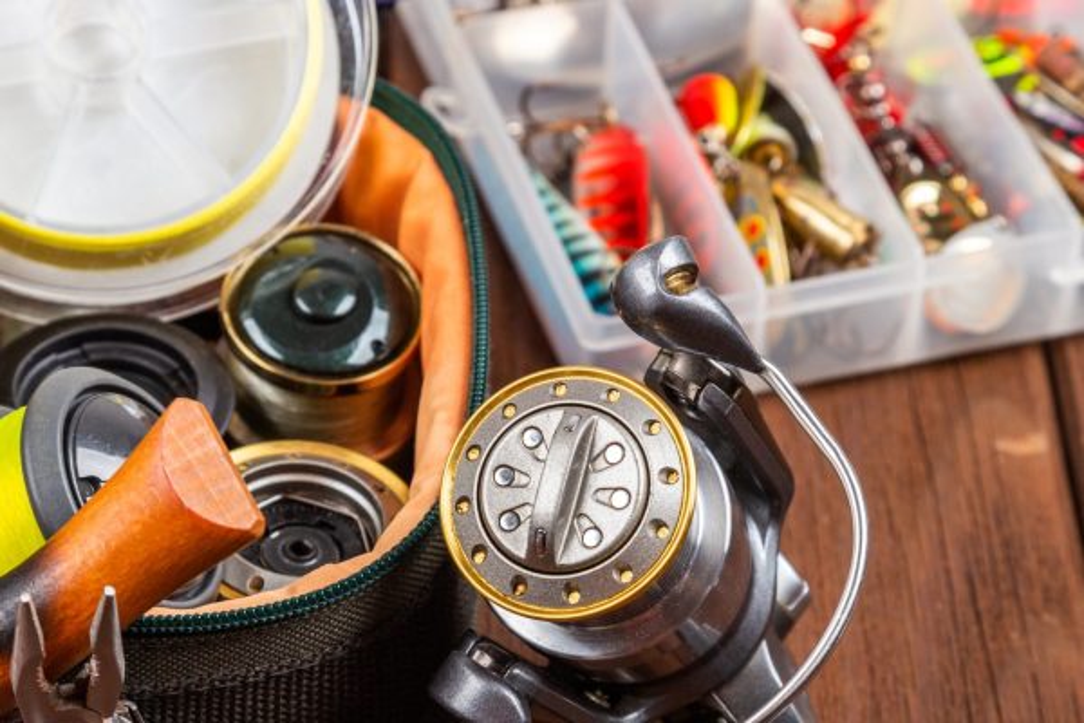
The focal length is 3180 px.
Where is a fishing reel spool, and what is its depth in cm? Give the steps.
Location: (326, 342)
Endpoints: (304, 228), (344, 445)
Size in the image = sqrt((344 - 304)^2 + (445 - 228)^2) = 221 px
True size: about 5.1 cm
Depth = focal length * true size / size in the image = 3180 * 5.1 / 221 = 73.4 cm
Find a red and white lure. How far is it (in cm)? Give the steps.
Location: (615, 188)
Endpoints: (604, 127), (626, 257)
Size in the image = sqrt((626 - 604)^2 + (257 - 127)^2) = 132 px
True size: about 3.4 cm
Depth = focal length * true size / size in the image = 3180 * 3.4 / 132 = 81.9 cm
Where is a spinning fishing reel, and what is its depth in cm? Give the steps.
Location: (636, 528)
Endpoints: (600, 720), (687, 246)
Size in the image = sqrt((687 - 600)^2 + (720 - 246)^2) = 482 px
True size: about 9.7 cm
Depth = focal length * true size / size in the image = 3180 * 9.7 / 482 = 64.0 cm
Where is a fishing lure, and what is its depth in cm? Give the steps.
Location: (907, 152)
Endpoints: (841, 47), (958, 232)
Size in the image = sqrt((958 - 841)^2 + (232 - 47)^2) = 219 px
True size: about 5.8 cm
Depth = focal length * true size / size in the image = 3180 * 5.8 / 219 = 84.2 cm
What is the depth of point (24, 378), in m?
0.720
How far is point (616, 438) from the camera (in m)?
0.632
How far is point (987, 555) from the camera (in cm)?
77.7
